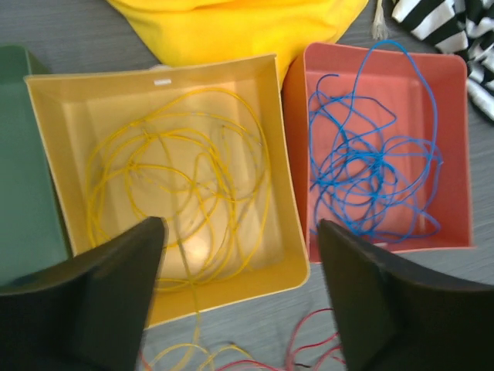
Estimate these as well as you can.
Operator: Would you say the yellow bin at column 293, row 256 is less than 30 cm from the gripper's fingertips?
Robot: yes
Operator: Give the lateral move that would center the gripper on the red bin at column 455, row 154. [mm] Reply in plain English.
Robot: Relative to the jaws, the side-to-side position of the red bin at column 455, row 154 is 226 mm to the right.
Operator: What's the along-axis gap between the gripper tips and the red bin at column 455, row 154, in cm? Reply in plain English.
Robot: Looking down the gripper's axis, the fingertips are behind the red bin at column 455, row 154 by 14.7 cm.
